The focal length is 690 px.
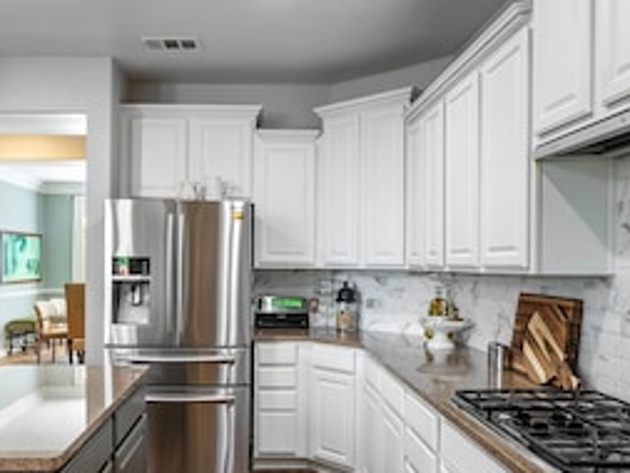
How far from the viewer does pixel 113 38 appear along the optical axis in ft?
13.2

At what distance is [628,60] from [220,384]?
304 centimetres

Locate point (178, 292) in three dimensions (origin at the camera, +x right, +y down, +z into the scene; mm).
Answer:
(-852, 349, 4126)

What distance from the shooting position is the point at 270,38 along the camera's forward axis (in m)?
4.10

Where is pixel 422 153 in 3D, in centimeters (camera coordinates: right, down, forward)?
(57, -45, 391)

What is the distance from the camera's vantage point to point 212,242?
13.6 ft

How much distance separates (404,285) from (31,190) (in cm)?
754

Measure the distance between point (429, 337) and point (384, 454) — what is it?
63 centimetres

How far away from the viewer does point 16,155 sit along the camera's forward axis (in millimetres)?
7221

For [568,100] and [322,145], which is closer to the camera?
[568,100]

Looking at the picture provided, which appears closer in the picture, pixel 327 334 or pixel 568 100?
pixel 568 100

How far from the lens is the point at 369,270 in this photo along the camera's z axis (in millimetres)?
4679

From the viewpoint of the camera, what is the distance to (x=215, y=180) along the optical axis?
4.61m

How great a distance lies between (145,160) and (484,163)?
2.50 metres

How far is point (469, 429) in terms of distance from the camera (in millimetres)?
1976

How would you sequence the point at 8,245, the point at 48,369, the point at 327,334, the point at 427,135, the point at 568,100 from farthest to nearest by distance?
the point at 8,245 > the point at 327,334 > the point at 427,135 > the point at 48,369 > the point at 568,100

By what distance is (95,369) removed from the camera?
2893mm

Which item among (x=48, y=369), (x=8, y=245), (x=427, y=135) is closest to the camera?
(x=48, y=369)

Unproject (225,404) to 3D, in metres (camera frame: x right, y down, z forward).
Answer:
(-0.56, 1.03, 4.12)

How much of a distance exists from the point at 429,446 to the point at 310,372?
189 cm

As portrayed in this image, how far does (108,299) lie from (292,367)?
1.23m

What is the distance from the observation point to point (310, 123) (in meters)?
5.13

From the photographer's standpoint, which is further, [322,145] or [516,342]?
[322,145]
